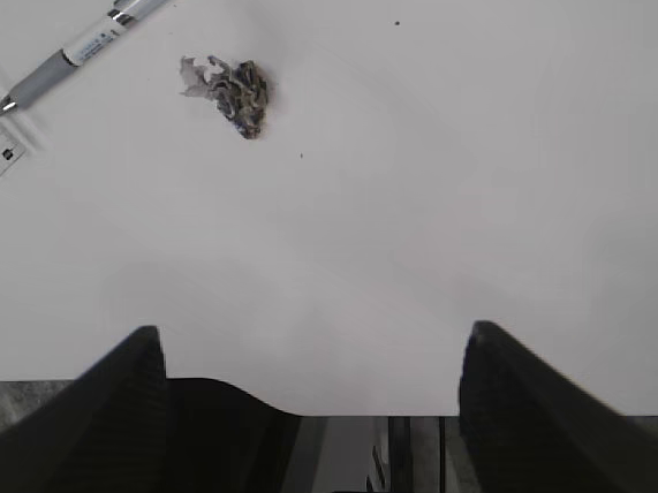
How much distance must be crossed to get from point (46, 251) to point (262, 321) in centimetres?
13.3

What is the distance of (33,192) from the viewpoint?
321 millimetres

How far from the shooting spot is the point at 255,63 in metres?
0.289

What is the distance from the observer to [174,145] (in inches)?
12.00

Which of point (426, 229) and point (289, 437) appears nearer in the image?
point (426, 229)

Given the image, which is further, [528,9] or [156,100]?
[156,100]

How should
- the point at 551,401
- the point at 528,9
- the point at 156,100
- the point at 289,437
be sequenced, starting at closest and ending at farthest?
the point at 551,401 → the point at 528,9 → the point at 156,100 → the point at 289,437

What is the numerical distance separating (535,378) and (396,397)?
23.7cm

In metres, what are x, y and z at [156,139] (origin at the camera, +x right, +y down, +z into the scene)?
(-0.094, -0.058, 0.305)

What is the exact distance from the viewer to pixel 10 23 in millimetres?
299

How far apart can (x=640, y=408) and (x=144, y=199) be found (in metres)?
0.288

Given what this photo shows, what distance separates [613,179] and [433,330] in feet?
0.386

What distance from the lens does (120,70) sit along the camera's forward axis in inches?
11.75

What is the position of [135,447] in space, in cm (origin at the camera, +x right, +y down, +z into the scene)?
(-3.4, 3.5, 10.1)

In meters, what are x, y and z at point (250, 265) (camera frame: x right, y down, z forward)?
(-0.044, 0.011, 0.316)

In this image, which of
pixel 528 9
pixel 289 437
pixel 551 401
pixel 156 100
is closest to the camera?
pixel 551 401

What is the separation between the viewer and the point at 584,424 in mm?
82

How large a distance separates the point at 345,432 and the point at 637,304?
58.1cm

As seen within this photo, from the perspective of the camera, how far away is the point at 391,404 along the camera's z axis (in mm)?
325

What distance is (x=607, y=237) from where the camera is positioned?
28.9 cm

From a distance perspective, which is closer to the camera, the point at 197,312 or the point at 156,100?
the point at 156,100

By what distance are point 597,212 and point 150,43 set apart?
9.64 inches

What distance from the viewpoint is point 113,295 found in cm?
33.0
